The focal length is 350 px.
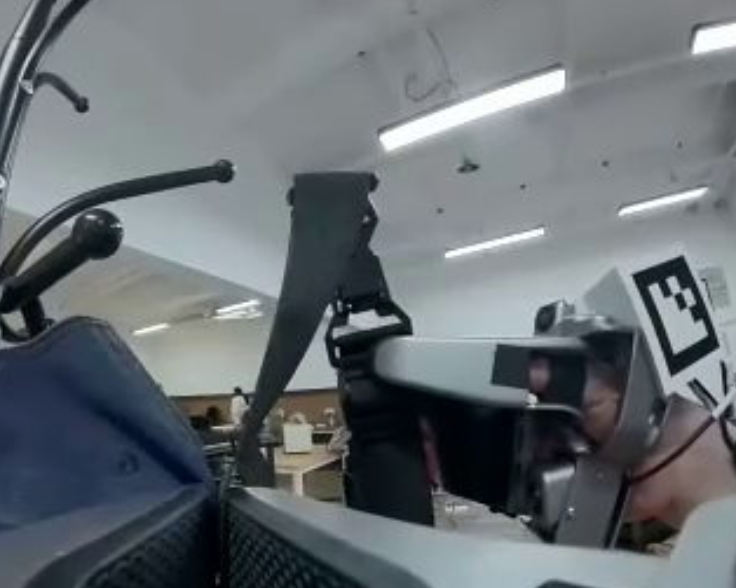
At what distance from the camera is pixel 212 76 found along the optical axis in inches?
86.78

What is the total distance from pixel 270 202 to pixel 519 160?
2.57 m

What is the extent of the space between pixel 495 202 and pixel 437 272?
1401 millimetres

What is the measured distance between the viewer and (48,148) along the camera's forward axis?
1.18 metres

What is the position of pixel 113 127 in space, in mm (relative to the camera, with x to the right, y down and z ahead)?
(-1395, -1043, 1605)

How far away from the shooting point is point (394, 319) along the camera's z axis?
0.638ft

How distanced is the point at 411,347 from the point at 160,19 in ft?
8.70

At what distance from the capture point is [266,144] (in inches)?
116.52

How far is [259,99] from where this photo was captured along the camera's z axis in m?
2.52

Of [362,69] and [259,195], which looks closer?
[362,69]

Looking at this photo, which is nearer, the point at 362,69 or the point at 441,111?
the point at 441,111

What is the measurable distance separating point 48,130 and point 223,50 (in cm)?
137.0

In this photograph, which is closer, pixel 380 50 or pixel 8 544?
pixel 8 544

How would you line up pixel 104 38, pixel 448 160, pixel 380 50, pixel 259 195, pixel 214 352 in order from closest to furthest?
pixel 104 38 → pixel 380 50 → pixel 259 195 → pixel 448 160 → pixel 214 352

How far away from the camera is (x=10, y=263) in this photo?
134 millimetres

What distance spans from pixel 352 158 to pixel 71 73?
2.49m

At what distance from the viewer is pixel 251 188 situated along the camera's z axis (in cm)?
288.3

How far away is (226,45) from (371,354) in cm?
268.6

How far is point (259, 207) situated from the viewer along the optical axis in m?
2.93

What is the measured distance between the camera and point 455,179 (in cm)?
390.9

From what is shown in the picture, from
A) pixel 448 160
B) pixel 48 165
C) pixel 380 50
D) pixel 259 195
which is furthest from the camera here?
pixel 448 160

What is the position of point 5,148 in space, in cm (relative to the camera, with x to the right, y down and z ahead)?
(-21.8, -10.3, 13.7)

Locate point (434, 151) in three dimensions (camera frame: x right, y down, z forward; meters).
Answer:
(0.682, -1.335, 3.458)
